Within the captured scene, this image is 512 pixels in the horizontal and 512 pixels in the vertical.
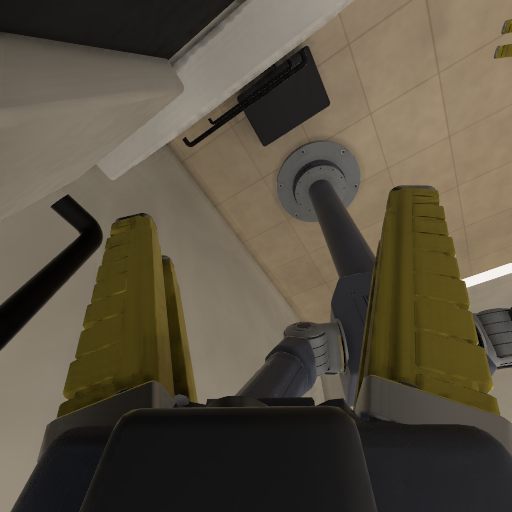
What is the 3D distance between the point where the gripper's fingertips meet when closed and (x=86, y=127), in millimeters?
282

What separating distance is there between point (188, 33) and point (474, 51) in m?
1.611

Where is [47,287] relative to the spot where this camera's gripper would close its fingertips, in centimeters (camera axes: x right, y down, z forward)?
(-13.3, 3.2, 0.8)

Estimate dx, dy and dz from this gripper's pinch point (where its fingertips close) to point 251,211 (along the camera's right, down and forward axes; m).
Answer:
(-0.039, -0.309, 1.688)

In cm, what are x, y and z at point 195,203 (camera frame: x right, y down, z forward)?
(-38.0, -33.0, 159.0)

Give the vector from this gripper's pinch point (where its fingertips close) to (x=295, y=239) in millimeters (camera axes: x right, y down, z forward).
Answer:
(299, -115, 1816)

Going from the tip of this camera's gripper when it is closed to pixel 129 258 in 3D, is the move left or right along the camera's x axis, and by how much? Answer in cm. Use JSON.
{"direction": "left", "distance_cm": 6.0}

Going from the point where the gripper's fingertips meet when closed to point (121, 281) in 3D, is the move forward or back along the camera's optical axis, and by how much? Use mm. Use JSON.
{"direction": "back", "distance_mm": 52}

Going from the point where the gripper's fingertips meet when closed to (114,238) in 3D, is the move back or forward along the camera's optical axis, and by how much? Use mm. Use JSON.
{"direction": "back", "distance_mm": 27}

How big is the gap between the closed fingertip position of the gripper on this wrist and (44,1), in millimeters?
246

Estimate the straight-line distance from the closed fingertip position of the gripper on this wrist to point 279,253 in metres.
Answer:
1.906

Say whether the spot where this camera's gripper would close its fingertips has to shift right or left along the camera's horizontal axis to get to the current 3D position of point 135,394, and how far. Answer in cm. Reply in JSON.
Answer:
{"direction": "left", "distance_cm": 3.5}

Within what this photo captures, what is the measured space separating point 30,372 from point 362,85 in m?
1.798

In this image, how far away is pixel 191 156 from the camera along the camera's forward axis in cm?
162.2

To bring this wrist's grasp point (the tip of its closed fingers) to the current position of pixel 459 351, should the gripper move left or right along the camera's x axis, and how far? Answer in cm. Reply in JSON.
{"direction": "right", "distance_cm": 4.0}

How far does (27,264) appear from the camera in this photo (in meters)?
0.636

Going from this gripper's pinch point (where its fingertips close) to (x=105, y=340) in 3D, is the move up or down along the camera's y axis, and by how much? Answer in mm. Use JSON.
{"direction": "down", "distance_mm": 38}

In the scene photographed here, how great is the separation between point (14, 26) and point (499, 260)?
2816mm

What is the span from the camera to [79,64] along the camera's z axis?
25.3cm

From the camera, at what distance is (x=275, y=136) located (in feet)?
4.510
